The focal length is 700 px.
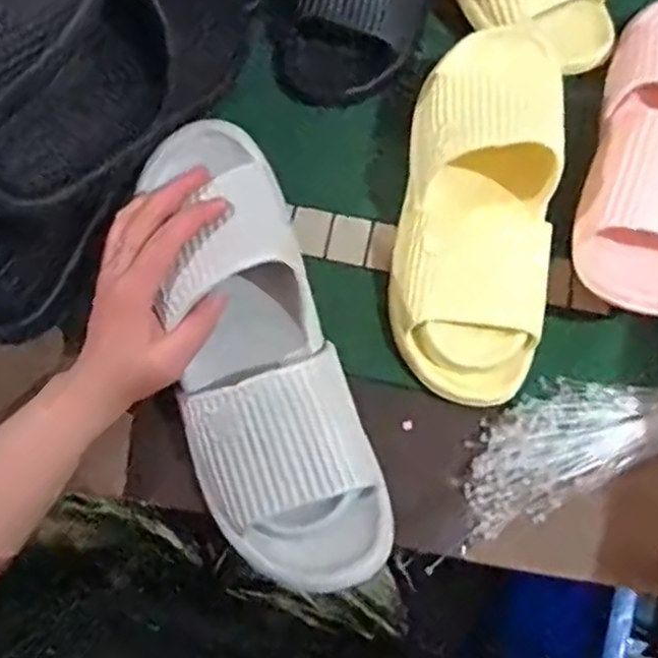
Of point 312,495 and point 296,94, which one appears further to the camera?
point 296,94

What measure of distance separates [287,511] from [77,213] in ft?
0.86

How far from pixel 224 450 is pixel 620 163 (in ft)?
1.05

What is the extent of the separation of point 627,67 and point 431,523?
36.9 centimetres

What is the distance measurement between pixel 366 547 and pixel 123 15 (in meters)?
0.38

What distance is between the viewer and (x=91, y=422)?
442mm

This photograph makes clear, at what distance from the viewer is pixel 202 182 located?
1.533 feet

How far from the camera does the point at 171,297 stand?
0.43 m

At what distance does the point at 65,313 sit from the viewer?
0.52 m

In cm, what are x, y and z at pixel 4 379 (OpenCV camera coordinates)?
(-24.6, 3.9, 52.3)

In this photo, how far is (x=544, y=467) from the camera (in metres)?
0.48

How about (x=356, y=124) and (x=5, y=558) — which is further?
(x=356, y=124)

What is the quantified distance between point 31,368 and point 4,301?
0.176 feet

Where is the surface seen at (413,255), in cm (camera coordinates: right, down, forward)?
(5.8, -5.1, 49.4)

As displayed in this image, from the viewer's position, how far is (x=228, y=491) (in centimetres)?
44.8

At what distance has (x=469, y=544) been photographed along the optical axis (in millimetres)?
476

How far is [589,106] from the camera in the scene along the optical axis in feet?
1.88

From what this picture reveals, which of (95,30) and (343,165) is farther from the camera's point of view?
(343,165)

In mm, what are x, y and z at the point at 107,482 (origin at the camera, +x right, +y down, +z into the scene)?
(-155, 108, 486)

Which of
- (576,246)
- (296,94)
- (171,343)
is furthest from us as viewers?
(296,94)

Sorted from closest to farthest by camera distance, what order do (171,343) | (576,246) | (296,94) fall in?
(171,343) → (576,246) → (296,94)

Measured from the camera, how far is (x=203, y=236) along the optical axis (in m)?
0.44

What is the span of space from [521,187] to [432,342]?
119 millimetres
